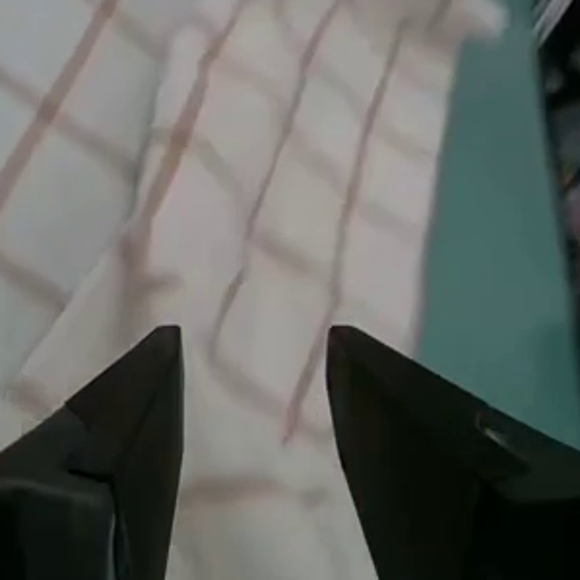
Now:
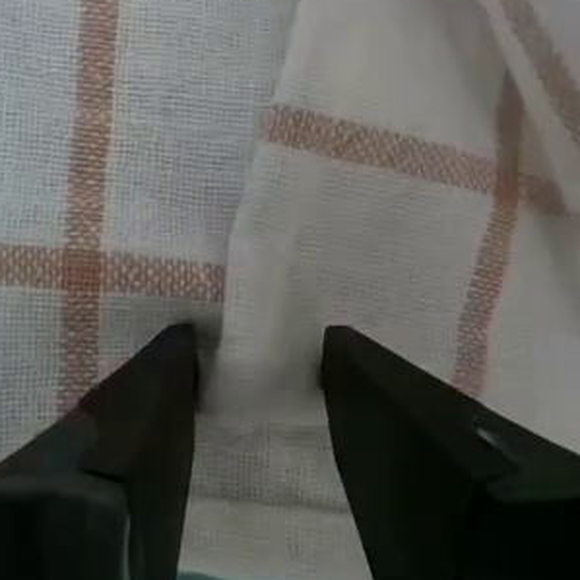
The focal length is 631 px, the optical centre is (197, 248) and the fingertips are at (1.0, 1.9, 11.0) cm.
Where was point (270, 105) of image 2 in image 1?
[17, 375]
